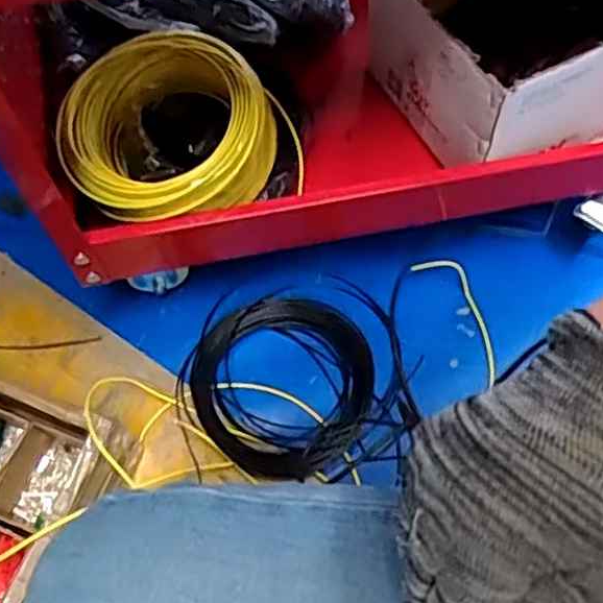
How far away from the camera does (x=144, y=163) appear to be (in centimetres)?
71.1

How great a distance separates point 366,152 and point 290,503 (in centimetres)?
56.5

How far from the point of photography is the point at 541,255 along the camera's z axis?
84.7 cm

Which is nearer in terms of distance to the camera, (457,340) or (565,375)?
(565,375)

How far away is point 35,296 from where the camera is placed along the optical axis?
85.5 centimetres

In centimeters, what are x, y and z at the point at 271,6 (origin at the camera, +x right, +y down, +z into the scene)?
(-3.1, -30.6, 74.1)

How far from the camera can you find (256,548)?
0.313m

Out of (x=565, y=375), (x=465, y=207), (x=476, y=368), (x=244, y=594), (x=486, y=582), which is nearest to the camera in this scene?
(x=486, y=582)

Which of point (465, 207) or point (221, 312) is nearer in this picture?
point (465, 207)

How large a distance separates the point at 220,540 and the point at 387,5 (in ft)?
1.937

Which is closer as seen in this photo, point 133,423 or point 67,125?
point 67,125

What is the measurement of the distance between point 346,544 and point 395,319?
531 mm

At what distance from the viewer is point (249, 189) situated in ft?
2.294

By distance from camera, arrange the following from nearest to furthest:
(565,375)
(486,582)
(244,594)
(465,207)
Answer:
(486,582) → (565,375) → (244,594) → (465,207)

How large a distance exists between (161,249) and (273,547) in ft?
1.445

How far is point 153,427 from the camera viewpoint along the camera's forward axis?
792 mm

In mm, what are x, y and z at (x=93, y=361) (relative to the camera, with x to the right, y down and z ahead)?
(-238, 69, 819)

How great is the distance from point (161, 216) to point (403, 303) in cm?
31.4

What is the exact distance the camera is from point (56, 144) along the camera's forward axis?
67.7 cm

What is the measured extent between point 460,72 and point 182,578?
0.520 meters

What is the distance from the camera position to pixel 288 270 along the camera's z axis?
859mm

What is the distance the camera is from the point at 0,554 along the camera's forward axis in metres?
0.631

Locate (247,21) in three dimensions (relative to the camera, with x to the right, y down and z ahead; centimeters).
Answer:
(-5.5, -28.8, 73.3)
